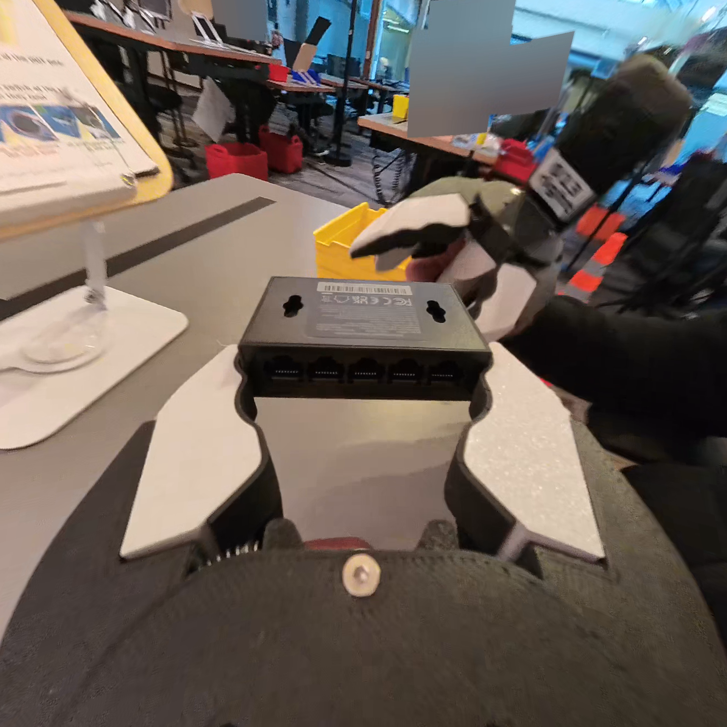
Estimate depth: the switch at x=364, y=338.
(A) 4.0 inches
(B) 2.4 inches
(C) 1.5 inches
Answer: (A)
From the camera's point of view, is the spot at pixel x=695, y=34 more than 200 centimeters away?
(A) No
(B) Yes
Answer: (B)
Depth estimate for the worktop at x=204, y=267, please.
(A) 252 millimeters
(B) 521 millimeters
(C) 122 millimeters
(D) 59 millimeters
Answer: (B)
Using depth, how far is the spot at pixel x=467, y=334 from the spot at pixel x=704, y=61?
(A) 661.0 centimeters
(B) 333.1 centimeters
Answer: (A)
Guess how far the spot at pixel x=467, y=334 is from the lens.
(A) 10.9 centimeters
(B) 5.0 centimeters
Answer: (A)
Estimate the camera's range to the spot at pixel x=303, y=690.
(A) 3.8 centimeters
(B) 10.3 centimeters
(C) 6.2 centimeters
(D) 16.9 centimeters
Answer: (A)
